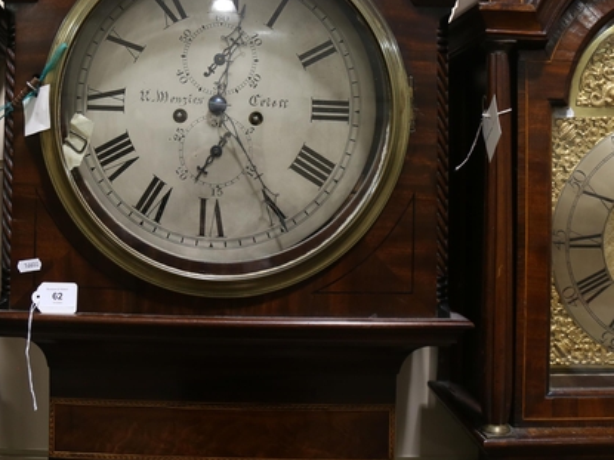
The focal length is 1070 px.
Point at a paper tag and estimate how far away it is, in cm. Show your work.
Location: (491, 129)
Edge pixels: (490, 160), (494, 95)
Span in the image = √((494 − 490)² + (160 − 95)²) = 65 px
Actual span ≈ 6.2 cm
Depth = focal length × actual span / span in the image = 1070 × 6.2 / 65 = 102.1 cm
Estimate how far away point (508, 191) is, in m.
1.021
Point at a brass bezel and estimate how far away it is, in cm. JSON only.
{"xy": [355, 213], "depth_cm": 99.6}
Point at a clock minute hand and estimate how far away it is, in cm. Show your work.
Location: (258, 176)
Edge pixels: (224, 114), (286, 230)
Span in the image = √((286 − 224)² + (230 − 114)²) = 132 px
Actual span ≈ 12.3 cm
Depth = focal length × actual span / span in the image = 1070 × 12.3 / 132 = 99.7 cm
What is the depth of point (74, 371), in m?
1.046
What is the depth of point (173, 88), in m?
1.015
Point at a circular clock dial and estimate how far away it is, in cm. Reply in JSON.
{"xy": [227, 113], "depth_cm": 101.3}
